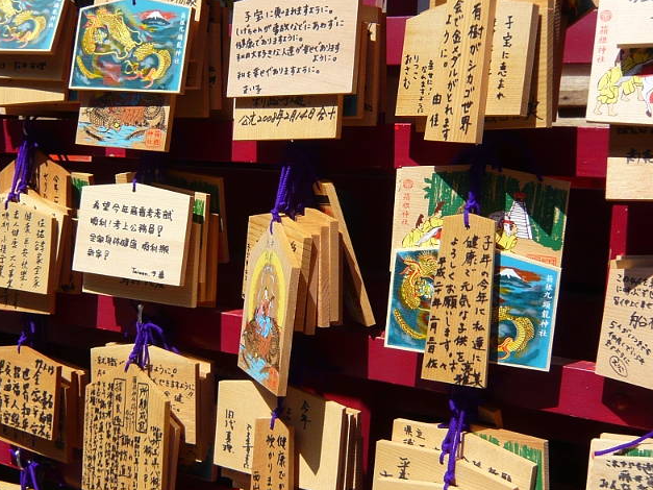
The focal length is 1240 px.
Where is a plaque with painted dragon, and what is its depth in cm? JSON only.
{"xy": [131, 46], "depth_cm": 118.0}
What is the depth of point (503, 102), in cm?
99.7
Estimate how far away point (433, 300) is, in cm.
105.4
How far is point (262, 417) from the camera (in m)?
1.179
